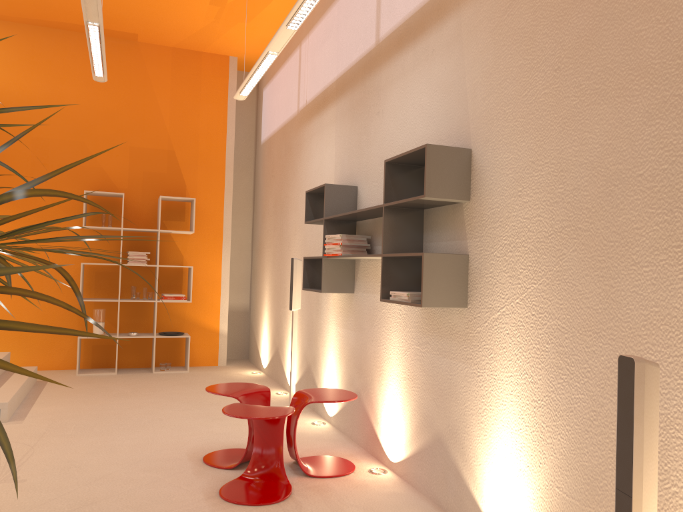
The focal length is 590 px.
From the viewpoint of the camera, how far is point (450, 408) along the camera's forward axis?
119 inches

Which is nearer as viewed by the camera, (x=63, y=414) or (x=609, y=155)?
(x=609, y=155)

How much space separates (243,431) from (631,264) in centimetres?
323

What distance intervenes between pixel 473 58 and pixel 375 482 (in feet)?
7.85

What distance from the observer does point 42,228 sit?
6.86 feet

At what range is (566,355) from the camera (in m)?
2.26

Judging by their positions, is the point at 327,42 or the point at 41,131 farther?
the point at 41,131

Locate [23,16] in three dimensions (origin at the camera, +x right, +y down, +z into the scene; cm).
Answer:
(-343, -258, 638)

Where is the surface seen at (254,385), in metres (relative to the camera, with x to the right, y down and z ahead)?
(-0.57, 0.85, 3.89)

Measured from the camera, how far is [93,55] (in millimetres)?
4512

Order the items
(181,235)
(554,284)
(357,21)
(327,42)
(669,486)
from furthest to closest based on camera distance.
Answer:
(181,235) → (327,42) → (357,21) → (554,284) → (669,486)

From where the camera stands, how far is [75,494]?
311 cm

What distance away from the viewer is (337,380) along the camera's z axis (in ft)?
15.1

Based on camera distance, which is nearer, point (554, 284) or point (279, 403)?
point (554, 284)

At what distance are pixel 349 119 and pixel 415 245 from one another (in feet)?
5.26

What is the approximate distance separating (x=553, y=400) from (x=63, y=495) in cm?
250

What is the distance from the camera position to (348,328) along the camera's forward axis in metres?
4.42

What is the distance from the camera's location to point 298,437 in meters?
4.29

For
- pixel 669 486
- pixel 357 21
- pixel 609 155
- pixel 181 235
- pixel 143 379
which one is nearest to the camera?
pixel 669 486

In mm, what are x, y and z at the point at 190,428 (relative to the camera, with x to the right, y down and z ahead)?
(-1135, 1295, 4444)

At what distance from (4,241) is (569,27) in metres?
6.24

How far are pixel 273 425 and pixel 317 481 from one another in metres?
0.41

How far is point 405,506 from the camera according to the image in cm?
309
